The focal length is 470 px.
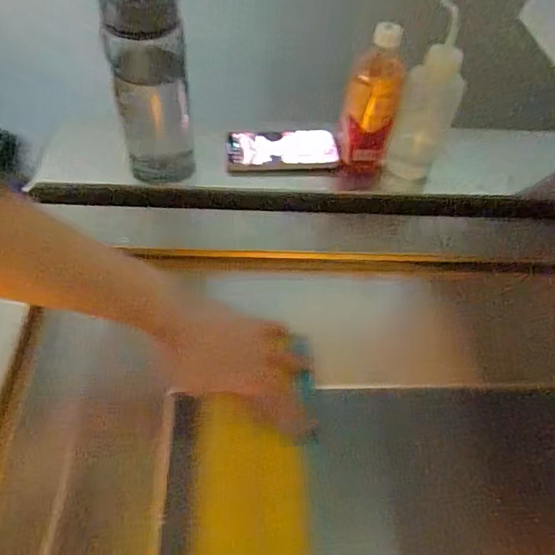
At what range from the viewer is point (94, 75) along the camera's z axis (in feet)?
4.837

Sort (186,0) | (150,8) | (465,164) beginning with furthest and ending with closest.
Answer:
(465,164), (186,0), (150,8)

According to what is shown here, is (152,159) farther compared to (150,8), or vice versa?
(152,159)

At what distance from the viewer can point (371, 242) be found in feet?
2.093

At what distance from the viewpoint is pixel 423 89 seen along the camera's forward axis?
596 mm

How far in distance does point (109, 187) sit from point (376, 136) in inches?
14.59

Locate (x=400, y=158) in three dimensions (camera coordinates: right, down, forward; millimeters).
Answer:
(180, -174, 682)

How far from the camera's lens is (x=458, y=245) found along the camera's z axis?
643 millimetres

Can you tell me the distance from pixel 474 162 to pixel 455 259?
0.154m

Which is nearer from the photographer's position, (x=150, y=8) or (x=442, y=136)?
(x=150, y=8)

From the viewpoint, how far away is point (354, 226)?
64.7 cm

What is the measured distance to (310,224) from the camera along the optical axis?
0.649m

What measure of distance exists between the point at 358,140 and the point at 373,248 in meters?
0.151

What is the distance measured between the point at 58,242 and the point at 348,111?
0.409 meters

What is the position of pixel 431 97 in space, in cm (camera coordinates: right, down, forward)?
(19.9, -23.4, 60.5)

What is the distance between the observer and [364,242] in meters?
0.638

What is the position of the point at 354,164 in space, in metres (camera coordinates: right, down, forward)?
(0.110, -0.162, 0.670)

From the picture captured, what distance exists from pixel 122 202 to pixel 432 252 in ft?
1.415

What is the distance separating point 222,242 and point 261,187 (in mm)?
96

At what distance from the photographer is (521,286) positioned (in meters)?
0.643

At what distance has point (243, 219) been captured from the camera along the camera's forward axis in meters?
0.649

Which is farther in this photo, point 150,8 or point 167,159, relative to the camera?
point 167,159

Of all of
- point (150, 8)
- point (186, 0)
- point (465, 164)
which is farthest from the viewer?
point (465, 164)
